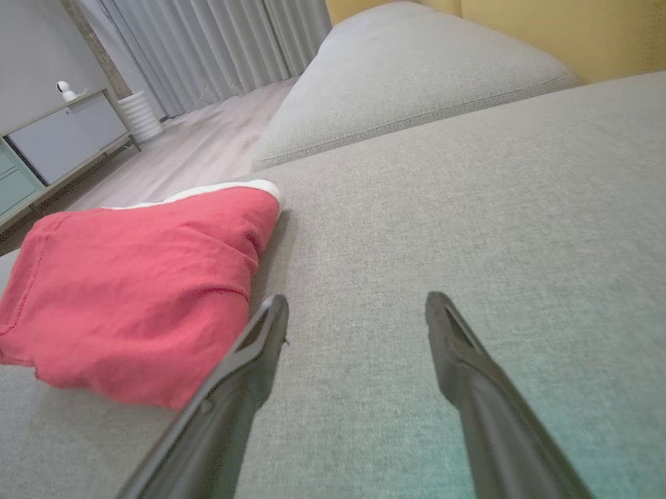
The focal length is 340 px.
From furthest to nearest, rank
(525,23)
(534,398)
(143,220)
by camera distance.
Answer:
(525,23), (143,220), (534,398)

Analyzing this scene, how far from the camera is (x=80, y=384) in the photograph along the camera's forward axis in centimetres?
15.2

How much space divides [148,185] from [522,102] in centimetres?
206.4

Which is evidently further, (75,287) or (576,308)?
(75,287)

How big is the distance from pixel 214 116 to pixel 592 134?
3245 mm

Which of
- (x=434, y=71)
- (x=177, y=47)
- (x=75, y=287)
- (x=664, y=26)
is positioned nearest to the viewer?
(x=75, y=287)

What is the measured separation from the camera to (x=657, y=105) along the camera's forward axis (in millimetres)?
248

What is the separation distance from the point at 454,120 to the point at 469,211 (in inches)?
6.87

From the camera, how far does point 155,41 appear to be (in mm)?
3397

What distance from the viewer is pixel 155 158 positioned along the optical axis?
2.484m

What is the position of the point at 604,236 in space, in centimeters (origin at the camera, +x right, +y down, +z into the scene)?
(13.3, -0.7, 16.0)

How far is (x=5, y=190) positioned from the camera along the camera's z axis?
185.8 centimetres

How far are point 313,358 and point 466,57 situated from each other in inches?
24.46

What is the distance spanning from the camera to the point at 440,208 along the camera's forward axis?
0.708 ft

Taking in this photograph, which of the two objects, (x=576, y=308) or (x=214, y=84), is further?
(x=214, y=84)

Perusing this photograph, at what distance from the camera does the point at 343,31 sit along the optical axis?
5.279 feet

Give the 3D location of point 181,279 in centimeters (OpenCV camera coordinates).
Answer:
(-7.3, 1.5, 16.9)

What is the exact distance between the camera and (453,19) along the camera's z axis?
1007 mm

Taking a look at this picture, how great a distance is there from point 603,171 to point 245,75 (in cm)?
384.1

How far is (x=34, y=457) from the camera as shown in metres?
0.170

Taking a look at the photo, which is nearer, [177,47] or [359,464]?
[359,464]

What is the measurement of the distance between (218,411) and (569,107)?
0.352m

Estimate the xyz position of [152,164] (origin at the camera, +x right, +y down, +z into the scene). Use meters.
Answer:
(-1.190, -0.559, 2.373)
